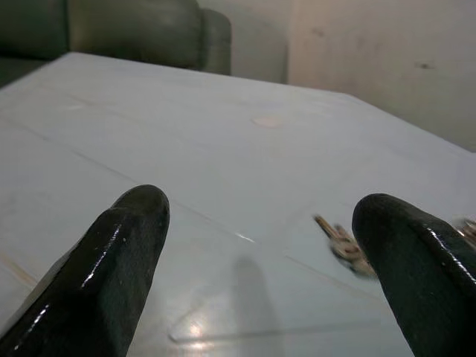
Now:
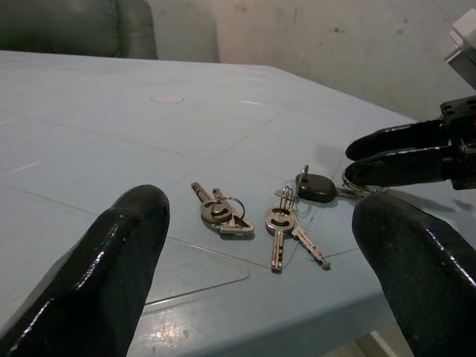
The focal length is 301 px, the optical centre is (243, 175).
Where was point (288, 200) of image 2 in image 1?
hidden
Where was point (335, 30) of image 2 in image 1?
[422, 66]
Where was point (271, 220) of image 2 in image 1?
hidden
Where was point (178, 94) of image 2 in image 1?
[272, 116]
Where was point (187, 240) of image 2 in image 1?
[327, 276]
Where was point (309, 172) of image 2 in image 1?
hidden
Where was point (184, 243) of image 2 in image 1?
[325, 278]
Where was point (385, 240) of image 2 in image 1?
on the gripper
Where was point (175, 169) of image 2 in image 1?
[294, 198]
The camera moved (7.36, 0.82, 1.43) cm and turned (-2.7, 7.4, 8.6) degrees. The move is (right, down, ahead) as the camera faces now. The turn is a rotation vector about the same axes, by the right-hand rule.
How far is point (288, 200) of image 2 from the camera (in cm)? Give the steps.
Match in image 1: hidden, so can't triangulate
Estimated depth: about 24.5 cm
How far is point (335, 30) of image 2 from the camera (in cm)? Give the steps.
Match in image 1: (422, 66)
Lens distortion: small
Without the rotation = (422, 66) rotated by (2.7, -7.4, -8.6) degrees = (358, 35)
Disparity in x = 358 - 335 = 23 px
Pixels from centre = 358 - 243 = 115 px
Depth = (focal length * move right - pixels from centre * move ahead) / disparity = (301 * 7.36 - 115 * 1.43) / 23 = (2215.36 - 164.45) / 23 = 2050.91 / 23 = 89.2 cm
